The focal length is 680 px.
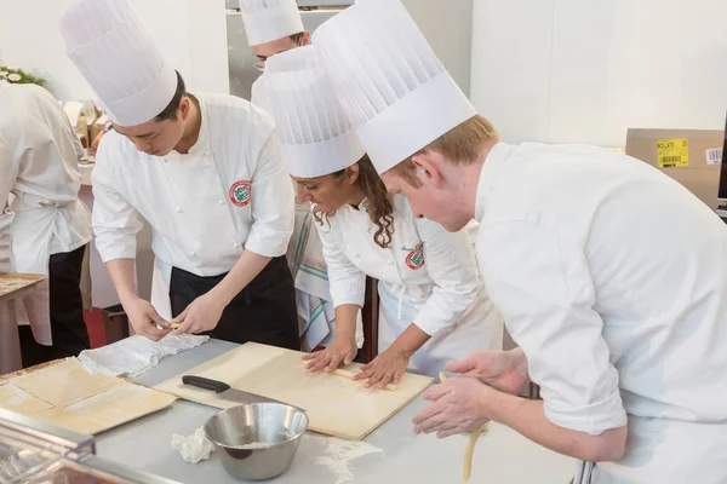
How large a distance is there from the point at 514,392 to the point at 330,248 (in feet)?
2.42

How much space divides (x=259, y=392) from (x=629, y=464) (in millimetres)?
715

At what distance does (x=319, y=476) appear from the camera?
106 cm

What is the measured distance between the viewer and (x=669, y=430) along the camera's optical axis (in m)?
0.88

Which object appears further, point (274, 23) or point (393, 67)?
point (274, 23)

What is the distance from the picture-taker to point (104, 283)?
12.2ft

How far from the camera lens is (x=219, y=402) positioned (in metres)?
1.30

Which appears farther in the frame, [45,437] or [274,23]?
[274,23]

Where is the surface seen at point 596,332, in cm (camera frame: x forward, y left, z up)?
(80, -27, -11)

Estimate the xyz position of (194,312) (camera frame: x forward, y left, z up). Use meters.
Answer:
(1.58, 0.39, -0.17)

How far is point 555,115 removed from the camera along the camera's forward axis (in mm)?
2965

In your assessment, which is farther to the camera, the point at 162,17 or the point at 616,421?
the point at 162,17

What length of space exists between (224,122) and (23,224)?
1.11 metres

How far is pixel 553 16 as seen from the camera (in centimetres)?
287

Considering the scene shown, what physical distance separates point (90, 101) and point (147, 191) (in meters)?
2.91

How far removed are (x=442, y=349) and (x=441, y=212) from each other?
0.72 m

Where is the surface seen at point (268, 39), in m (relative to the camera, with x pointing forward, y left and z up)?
(2.38, 0.33, 0.71)

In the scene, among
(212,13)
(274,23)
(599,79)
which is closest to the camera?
(274,23)

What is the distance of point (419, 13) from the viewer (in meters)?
2.83

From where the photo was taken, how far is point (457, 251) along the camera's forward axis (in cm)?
151

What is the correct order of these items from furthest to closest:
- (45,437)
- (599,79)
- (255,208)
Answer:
(599,79)
(255,208)
(45,437)

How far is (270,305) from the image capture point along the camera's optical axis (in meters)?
1.95

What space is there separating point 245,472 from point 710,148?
6.76 ft
